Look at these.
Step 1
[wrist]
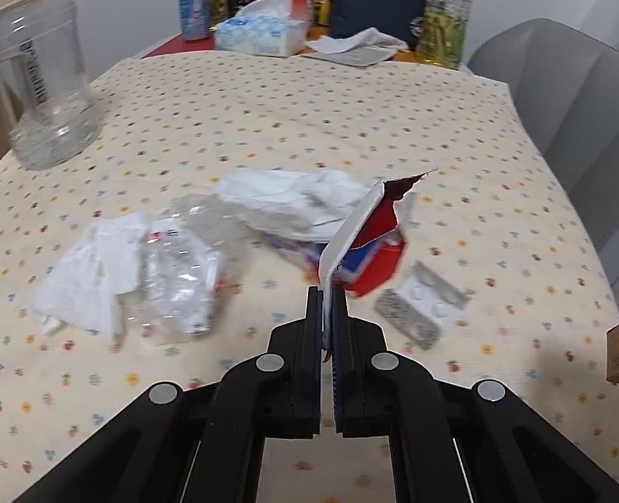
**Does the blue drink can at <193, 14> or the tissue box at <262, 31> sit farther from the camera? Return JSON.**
{"result": "blue drink can"}

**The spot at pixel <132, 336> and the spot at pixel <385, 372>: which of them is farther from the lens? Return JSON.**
{"result": "spot at pixel <132, 336>"}

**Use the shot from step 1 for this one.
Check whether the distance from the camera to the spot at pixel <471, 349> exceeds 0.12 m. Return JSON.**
{"result": true}

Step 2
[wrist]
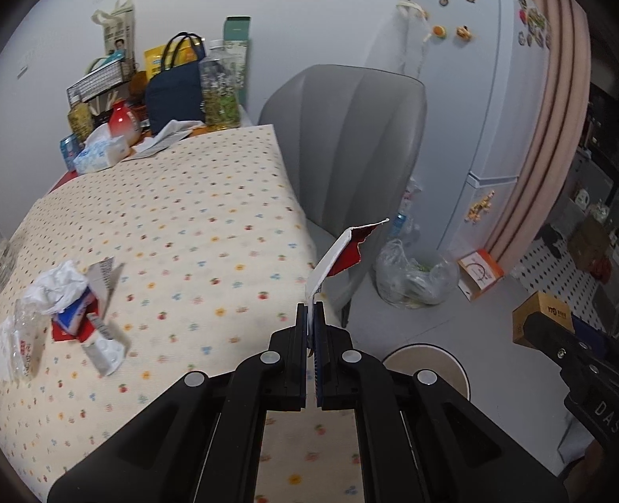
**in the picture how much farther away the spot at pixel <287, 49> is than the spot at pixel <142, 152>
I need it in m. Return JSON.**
{"result_m": 0.266}

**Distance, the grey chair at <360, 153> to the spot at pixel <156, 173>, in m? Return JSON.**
{"result_m": 0.439}

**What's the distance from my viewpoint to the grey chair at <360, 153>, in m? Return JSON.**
{"result_m": 0.533}

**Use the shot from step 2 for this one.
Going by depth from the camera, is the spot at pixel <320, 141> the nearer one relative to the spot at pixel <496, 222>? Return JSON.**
{"result": true}

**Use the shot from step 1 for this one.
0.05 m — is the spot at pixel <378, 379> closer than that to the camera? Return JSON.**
{"result": false}

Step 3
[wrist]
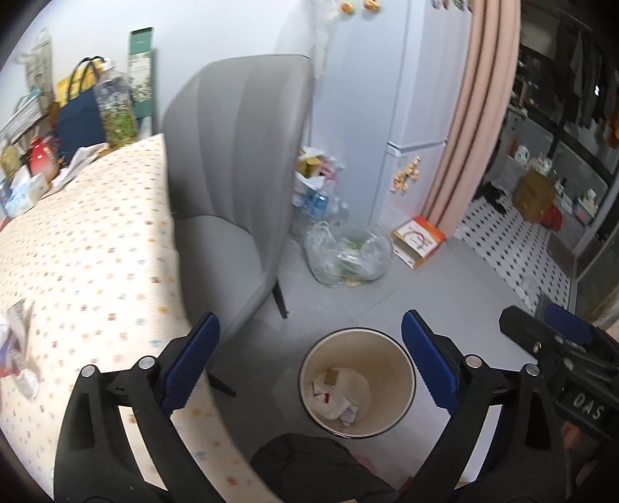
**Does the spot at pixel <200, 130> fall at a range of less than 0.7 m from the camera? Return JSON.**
{"result": true}

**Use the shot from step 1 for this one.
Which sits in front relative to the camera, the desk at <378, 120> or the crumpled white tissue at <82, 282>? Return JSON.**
{"result": "crumpled white tissue"}

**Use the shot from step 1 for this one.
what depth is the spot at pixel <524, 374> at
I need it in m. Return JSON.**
{"result_m": 0.169}

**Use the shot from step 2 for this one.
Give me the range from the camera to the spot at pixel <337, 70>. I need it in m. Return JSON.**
{"result_m": 0.526}

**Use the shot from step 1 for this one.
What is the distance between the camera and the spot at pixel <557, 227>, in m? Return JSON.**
{"result_m": 0.254}

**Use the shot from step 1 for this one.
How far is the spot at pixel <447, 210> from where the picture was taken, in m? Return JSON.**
{"result_m": 0.263}

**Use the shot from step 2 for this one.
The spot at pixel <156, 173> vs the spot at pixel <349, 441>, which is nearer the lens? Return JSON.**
{"result": "spot at pixel <349, 441>"}

